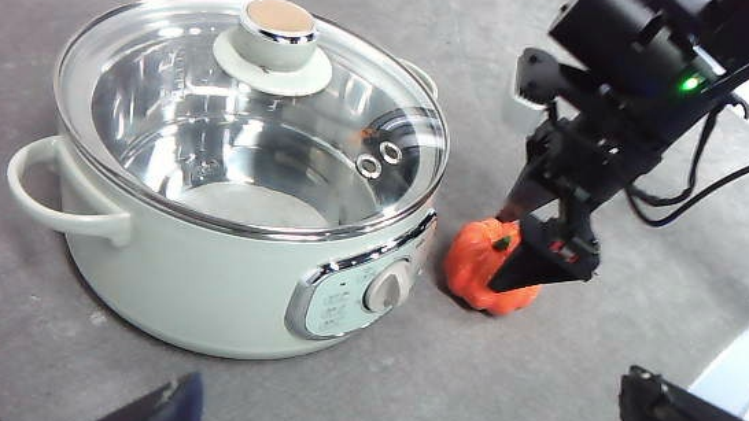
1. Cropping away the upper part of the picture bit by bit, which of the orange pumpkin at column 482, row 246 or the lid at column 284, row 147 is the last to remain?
the orange pumpkin
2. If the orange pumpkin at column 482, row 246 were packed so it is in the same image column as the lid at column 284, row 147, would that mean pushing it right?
no
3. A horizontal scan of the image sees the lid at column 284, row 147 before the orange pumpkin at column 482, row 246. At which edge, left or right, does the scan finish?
right
